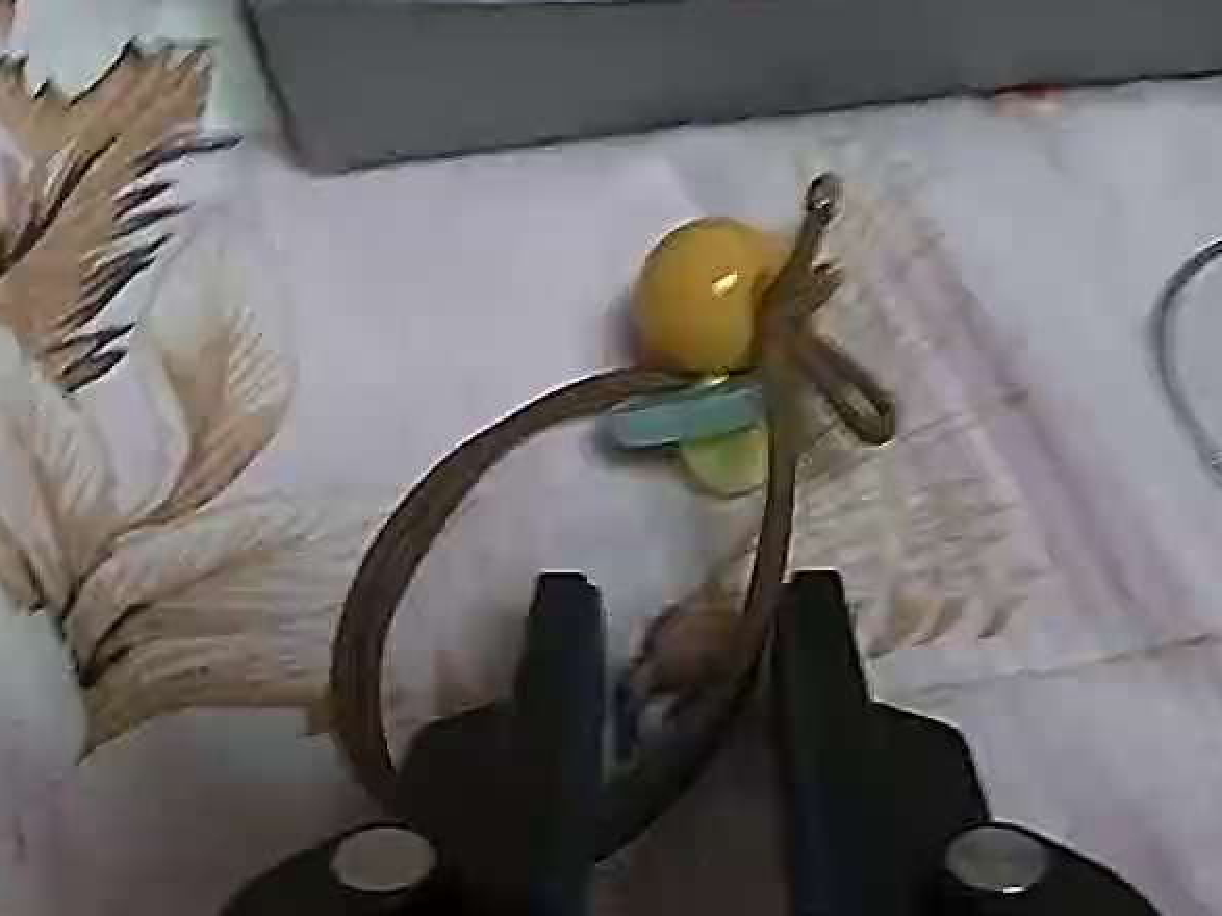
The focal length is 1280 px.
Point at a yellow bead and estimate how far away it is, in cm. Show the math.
Position in the image: (690, 307)
Edge pixels: (680, 371), (722, 218)
Apparent span = sqrt((722 - 680)**2 + (371 - 218)**2) = 159 px
True span ~ 1.8 cm
Depth = focal length * true span / apparent span = 1280 * 1.8 / 159 = 14.5 cm
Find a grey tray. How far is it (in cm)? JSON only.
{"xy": [377, 73], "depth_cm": 15.5}
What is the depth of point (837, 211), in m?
0.16
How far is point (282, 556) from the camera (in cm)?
13.5
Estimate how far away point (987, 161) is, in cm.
16.9
